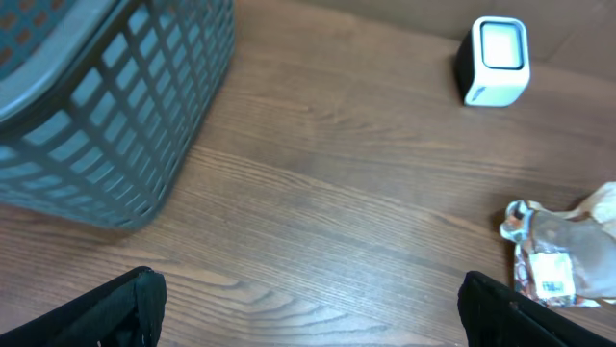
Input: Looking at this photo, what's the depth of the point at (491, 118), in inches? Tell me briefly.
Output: 20.7 inches or so.
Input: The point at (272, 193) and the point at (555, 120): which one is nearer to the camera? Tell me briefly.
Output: The point at (272, 193) is closer.
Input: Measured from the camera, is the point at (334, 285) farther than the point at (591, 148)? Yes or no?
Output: No
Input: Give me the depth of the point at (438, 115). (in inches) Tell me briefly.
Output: I'd estimate 20.5 inches.
